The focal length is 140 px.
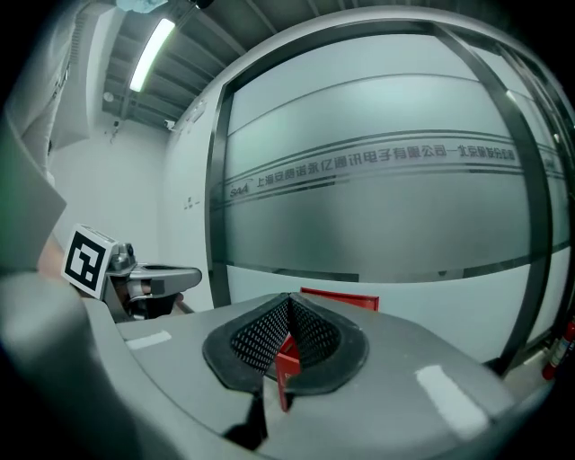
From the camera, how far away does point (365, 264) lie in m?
0.507

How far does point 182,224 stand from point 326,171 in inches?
57.84

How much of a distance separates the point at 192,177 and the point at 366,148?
1.431 m

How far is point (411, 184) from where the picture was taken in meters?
0.416

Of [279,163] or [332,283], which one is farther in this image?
[279,163]

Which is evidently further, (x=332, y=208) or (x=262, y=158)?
(x=262, y=158)

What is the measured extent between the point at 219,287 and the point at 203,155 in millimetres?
1132

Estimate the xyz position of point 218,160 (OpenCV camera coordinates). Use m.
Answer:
(-0.550, -0.518, 0.931)

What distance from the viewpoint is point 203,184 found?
1001 millimetres

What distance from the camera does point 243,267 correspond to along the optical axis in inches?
33.55

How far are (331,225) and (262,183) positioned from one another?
1.521 feet

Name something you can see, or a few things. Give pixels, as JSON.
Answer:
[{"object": "raised lid", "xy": [341, 300]}]

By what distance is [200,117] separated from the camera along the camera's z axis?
117.7 centimetres

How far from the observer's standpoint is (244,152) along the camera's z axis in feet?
2.811

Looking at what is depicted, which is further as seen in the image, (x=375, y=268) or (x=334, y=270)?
(x=334, y=270)

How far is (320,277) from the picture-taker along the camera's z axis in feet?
1.968

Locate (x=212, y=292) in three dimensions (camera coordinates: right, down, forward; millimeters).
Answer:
(-559, 482, 856)

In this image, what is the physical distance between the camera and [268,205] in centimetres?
74.8
